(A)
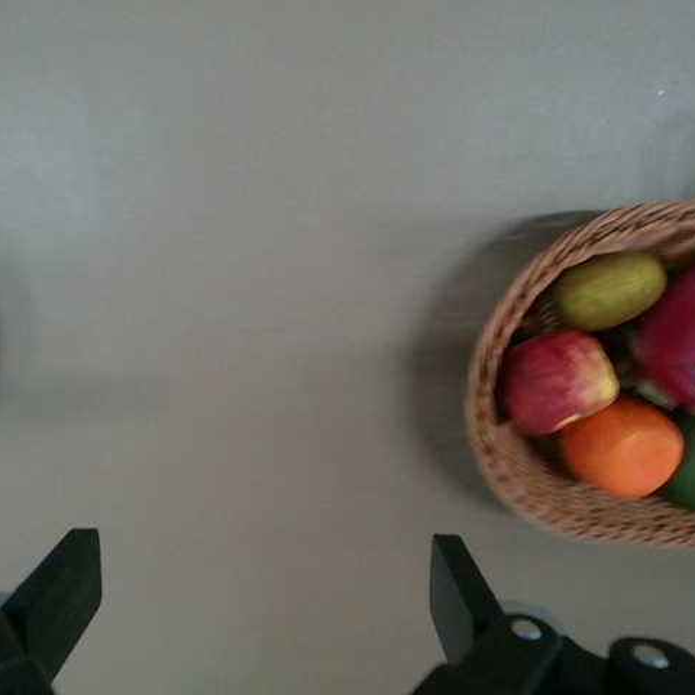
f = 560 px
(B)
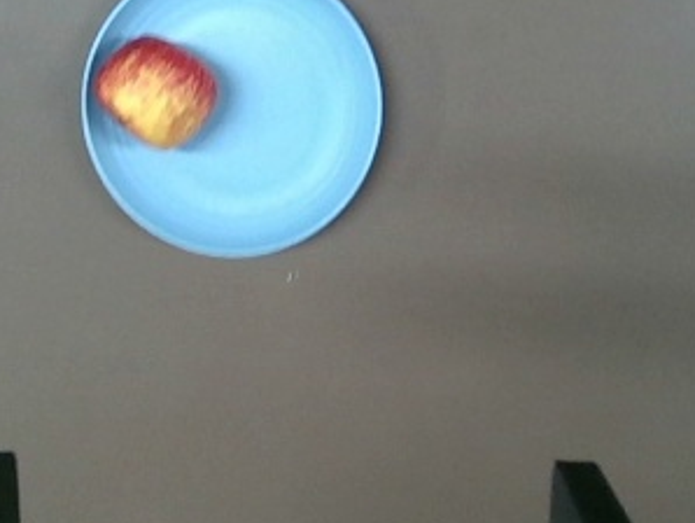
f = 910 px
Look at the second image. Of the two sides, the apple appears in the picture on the left.
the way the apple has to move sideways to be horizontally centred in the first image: left.
